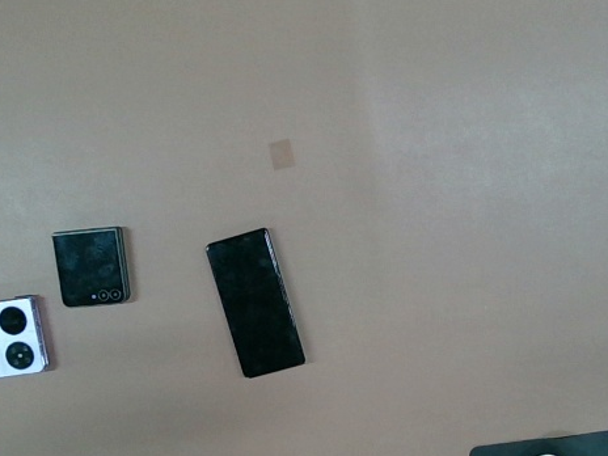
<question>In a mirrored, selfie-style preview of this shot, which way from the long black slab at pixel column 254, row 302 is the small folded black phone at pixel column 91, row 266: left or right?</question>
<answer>right</answer>
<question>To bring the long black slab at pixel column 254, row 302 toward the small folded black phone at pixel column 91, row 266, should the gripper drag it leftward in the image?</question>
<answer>yes</answer>
